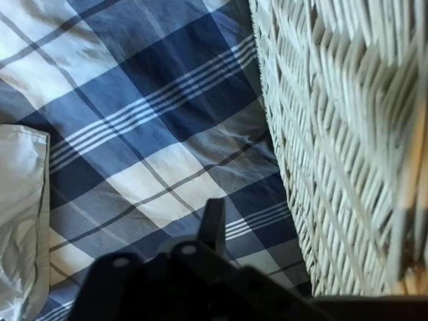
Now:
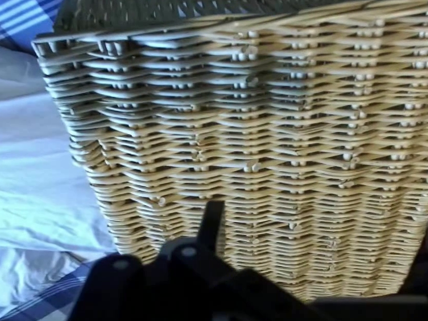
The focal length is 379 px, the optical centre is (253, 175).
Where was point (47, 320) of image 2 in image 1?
out of view
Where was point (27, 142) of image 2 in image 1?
out of view
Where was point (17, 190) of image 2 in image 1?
out of view
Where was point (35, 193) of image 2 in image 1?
out of view
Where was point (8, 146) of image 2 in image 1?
out of view
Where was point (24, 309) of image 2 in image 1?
out of view
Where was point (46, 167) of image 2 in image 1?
out of view
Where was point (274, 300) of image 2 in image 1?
on the gripper
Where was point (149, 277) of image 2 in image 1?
on the gripper
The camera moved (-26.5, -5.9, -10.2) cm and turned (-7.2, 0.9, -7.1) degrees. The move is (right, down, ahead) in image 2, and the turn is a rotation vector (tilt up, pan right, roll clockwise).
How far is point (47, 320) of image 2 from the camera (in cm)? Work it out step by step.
In image 1: out of view, so can't triangulate
Estimated depth ≈ 122.7 cm
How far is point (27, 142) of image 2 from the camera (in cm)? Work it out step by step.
In image 1: out of view, so can't triangulate
Estimated depth ≈ 58.6 cm
